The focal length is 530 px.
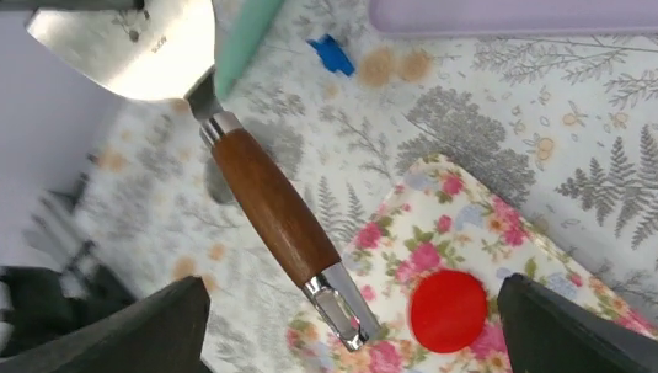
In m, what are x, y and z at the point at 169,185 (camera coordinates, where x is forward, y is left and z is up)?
(0.644, 0.189, 0.001)

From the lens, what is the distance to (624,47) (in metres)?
0.364

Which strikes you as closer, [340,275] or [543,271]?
[340,275]

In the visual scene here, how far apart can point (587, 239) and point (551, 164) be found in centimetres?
6.0

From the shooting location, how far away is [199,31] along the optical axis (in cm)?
26.4

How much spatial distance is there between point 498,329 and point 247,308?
25.3 centimetres

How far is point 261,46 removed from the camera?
59.9cm

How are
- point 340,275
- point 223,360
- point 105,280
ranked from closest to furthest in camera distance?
point 340,275
point 223,360
point 105,280

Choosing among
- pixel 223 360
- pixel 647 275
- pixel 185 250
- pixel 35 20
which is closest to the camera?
pixel 35 20

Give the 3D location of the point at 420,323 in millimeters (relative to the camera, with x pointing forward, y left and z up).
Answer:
(399, -70, -105)

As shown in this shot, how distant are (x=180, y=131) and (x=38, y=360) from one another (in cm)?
59.0

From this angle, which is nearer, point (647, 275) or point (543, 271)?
point (647, 275)

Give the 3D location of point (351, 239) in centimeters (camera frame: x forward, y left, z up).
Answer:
(46.6, -2.0, -4.7)

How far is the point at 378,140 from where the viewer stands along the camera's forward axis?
474mm

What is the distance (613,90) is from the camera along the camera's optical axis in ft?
1.186

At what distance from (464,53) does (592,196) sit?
0.160 m

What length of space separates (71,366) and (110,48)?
0.735 feet

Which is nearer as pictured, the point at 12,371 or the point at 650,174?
the point at 12,371

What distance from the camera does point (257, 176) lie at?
0.777ft

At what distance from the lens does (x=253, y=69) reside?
1.963ft

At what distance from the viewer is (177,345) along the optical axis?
124mm

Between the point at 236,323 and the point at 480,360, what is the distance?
0.254 m

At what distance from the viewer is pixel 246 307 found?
0.522 m
